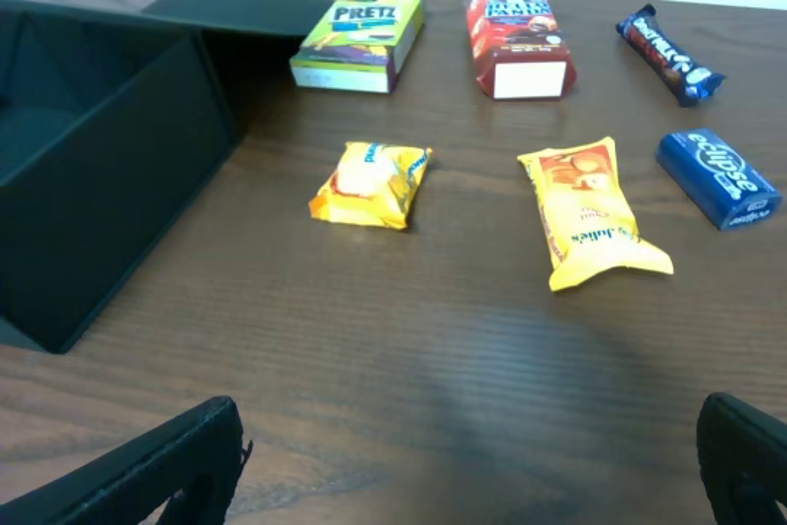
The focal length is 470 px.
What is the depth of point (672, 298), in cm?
26.4
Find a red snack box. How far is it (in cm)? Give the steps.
Pixel: (526, 70)
Opposite edges: (472, 50), (566, 46)
Apparent size = sqrt((566 - 472)**2 + (50 - 46)**2) = 94 px
True size ~ 7.6 cm
Depth = focal length * true size / apparent size = 470 * 7.6 / 94 = 38.0 cm
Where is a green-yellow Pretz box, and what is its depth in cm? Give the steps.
Pixel: (351, 56)
Opposite edges: (300, 46), (410, 46)
Apparent size = 410 - 300 = 110 px
True size ~ 9.1 cm
Depth = focal length * true size / apparent size = 470 * 9.1 / 110 = 38.9 cm
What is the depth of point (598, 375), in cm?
23.3
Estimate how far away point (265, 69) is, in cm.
40.5
